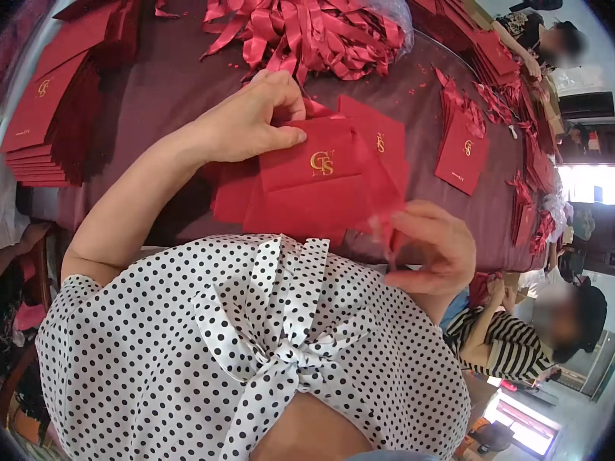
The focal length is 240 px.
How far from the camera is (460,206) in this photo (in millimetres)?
418

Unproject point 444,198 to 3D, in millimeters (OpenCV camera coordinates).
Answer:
(263, -61, 397)

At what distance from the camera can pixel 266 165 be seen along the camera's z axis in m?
0.231

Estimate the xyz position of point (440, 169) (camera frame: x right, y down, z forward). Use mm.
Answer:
(245, -112, 372)

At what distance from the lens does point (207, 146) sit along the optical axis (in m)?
0.161

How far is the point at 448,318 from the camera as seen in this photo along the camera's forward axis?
2.517 feet

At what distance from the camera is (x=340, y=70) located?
0.944 ft

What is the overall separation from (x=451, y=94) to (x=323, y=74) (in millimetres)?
276

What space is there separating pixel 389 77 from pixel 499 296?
0.796 m

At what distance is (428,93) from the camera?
370mm

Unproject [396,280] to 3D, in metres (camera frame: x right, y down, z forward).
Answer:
(0.071, 0.040, 0.175)

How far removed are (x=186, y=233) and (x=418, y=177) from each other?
36.4cm

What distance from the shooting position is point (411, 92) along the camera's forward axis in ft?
1.167

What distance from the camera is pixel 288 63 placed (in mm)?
253

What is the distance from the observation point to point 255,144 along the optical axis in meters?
0.175

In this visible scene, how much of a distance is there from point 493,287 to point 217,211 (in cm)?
89.1
